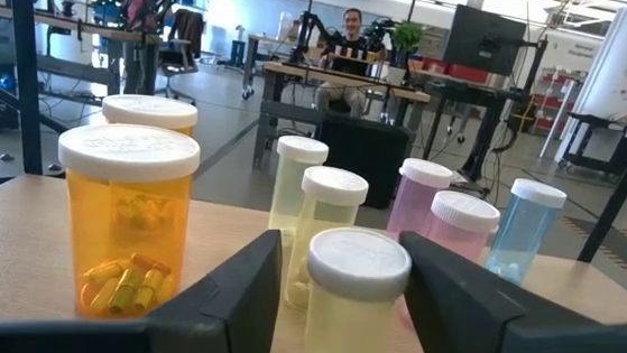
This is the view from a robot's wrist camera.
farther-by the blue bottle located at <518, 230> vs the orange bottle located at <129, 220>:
8.8 centimetres
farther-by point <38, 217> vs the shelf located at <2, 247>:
2.6 centimetres
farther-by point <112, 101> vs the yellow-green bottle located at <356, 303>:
9.0 centimetres
